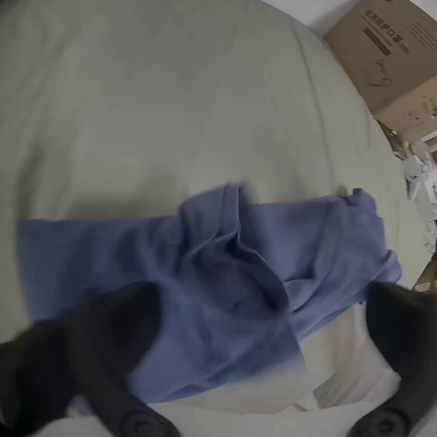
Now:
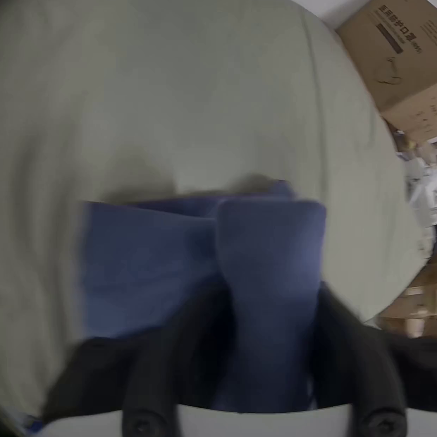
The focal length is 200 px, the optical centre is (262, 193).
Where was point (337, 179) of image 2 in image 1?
[344, 180]
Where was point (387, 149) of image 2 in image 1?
[385, 149]
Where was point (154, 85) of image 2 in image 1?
[160, 92]
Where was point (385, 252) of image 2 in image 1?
[395, 249]
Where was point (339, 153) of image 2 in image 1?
[343, 155]
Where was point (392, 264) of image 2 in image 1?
[402, 261]
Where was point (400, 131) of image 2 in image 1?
[393, 131]
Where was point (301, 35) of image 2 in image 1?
[293, 43]
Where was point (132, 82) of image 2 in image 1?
[138, 89]
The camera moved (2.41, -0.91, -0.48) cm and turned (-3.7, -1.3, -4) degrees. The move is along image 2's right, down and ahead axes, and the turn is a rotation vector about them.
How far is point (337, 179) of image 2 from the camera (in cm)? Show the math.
Same point in image 1: (344, 180)
Lens distortion: too large to triangulate
Depth by eye: about 34.3 cm
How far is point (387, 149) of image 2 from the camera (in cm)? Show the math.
Same point in image 1: (385, 149)
Lens distortion: too large to triangulate
Depth by eye: about 57.1 cm
